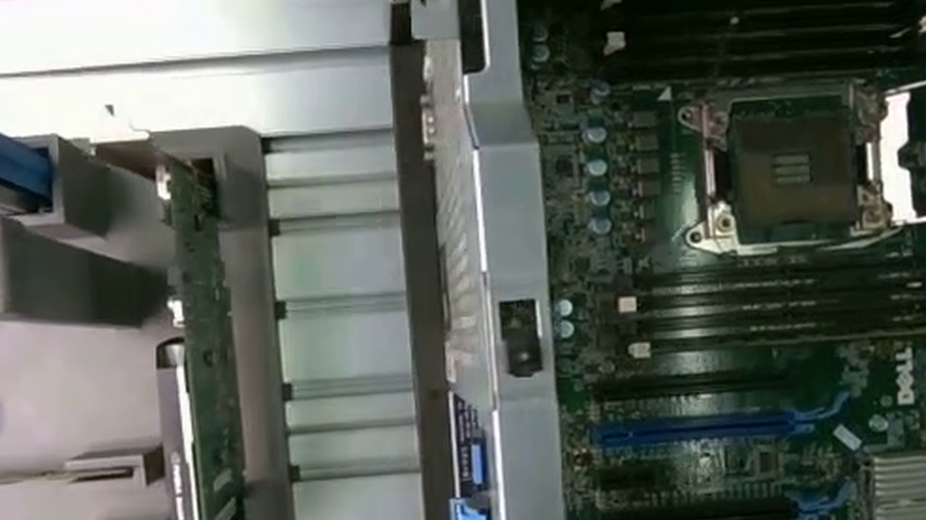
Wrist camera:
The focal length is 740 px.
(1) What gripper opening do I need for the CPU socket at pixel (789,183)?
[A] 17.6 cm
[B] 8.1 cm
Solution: [B]
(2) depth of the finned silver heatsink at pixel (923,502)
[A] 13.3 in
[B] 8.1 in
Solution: [A]
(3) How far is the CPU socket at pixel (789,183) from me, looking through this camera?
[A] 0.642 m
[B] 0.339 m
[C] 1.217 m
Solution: [B]
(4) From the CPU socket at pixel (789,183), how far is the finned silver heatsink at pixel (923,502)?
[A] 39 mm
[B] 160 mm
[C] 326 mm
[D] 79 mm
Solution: [B]
